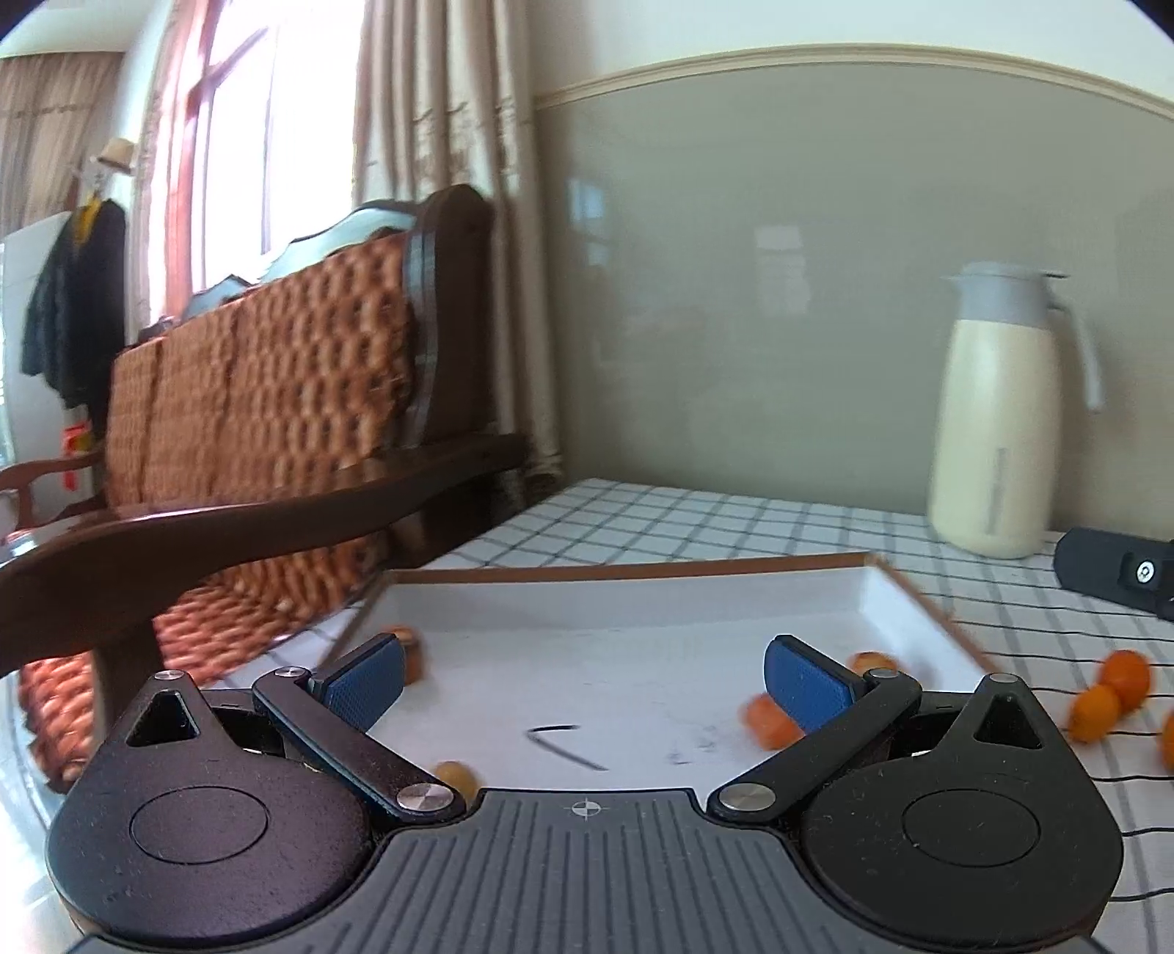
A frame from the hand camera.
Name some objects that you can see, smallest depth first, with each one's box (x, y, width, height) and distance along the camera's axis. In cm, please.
1. orange fruit: [431, 761, 50, 43]; 20.2 cm
2. orange fruit: [742, 693, 62, 58]; 22.5 cm
3. orange fruit: [847, 651, 54, 25]; 25.7 cm
4. white rectangular tray: [360, 554, 630, 247]; 30.0 cm
5. cream thermos jug: [928, 262, 176, 296]; 38.3 cm
6. beige curtain: [355, 0, 206, 485]; 61.1 cm
7. brown wooden sofa: [0, 186, 525, 604]; 72.8 cm

